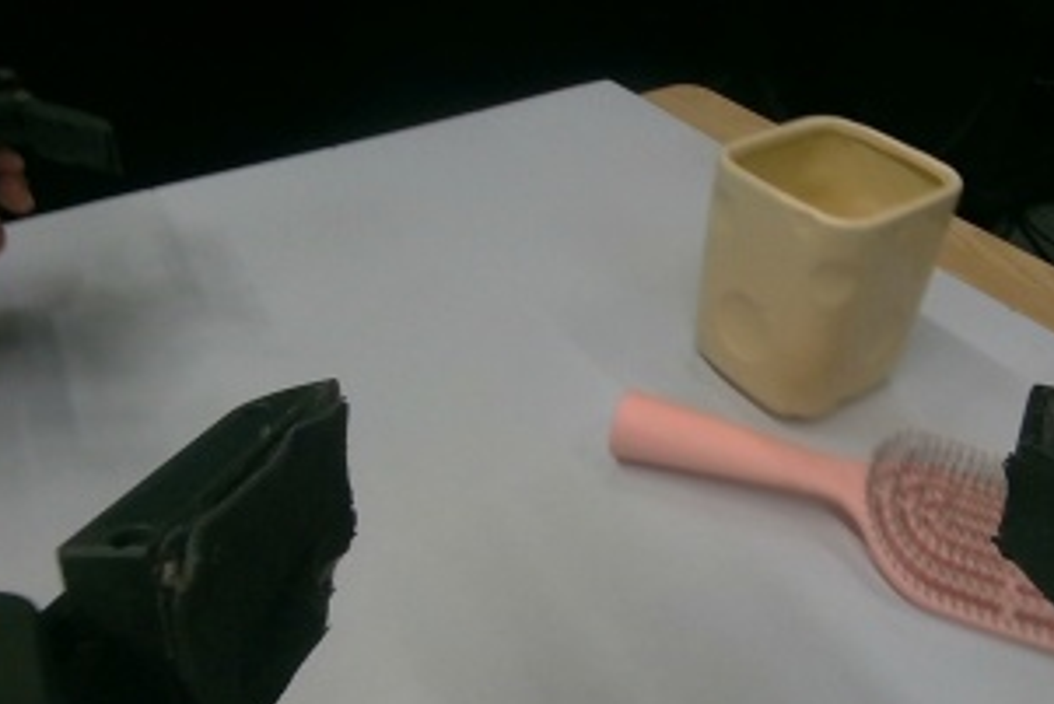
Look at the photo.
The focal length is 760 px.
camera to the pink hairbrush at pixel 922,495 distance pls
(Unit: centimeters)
29.8 centimeters or so.

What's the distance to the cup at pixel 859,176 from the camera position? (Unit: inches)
It's roughly 13.8 inches from the lens.

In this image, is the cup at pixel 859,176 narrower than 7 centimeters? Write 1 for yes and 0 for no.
0

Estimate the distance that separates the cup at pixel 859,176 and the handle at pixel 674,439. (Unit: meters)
Roughly 0.152 meters in a straight line.

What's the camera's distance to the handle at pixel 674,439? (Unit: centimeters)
Somewhere near 31.4 centimeters.

